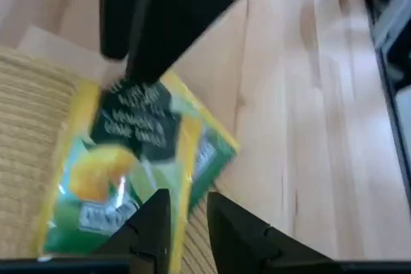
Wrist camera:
Using the gripper's own axes, the move from the fingertips to the yellow-green sachet at pixel x=118, y=169 is 3 cm left, 1 cm up and 1 cm forward.
